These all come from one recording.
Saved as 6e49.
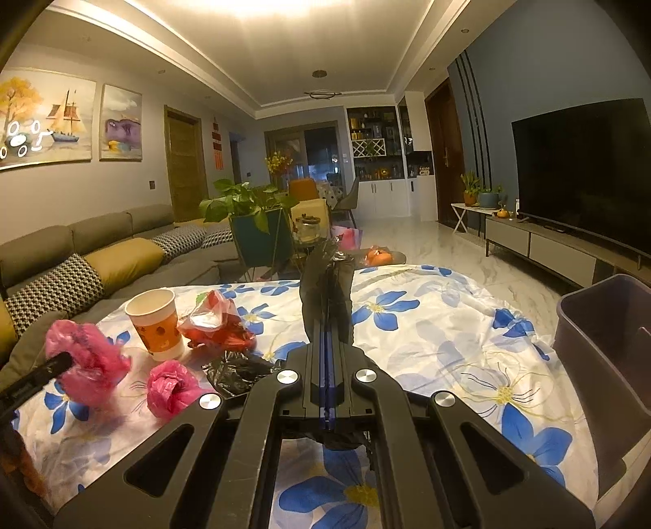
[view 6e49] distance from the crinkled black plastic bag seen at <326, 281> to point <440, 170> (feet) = 14.8
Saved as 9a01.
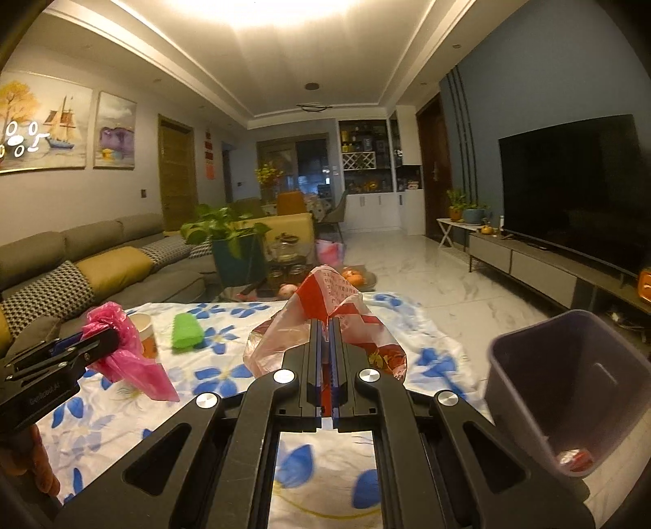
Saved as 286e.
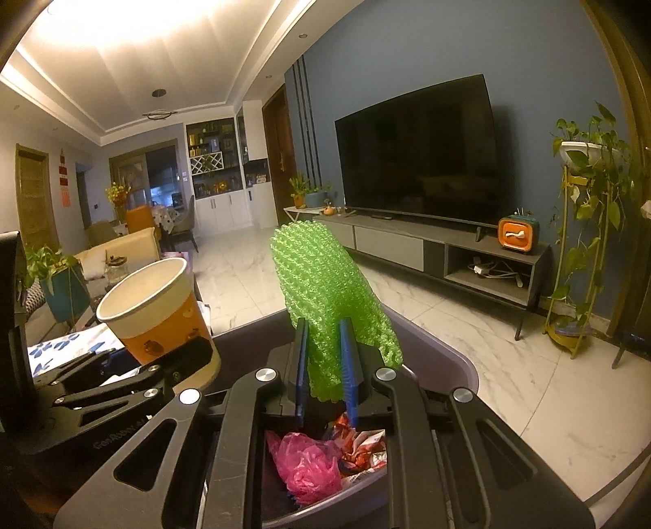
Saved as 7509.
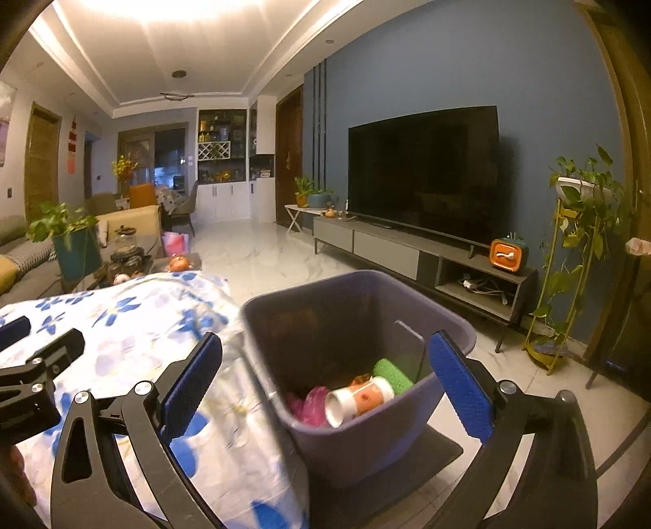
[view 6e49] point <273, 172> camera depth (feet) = 11.9
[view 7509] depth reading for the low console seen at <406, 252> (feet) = 4.9
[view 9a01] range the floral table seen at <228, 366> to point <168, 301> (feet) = 3.8
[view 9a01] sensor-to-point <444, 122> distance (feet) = 9.7
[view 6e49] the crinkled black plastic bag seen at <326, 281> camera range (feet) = 0.4
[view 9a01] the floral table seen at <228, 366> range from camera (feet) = 1.1
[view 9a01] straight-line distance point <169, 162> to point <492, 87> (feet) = 12.6
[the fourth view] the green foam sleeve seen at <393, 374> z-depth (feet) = 1.2
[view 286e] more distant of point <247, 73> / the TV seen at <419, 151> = point <247, 73>
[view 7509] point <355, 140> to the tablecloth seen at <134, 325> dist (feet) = 7.3
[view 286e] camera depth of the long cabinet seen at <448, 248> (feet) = 3.9
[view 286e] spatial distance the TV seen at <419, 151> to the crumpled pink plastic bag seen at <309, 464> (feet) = 5.3
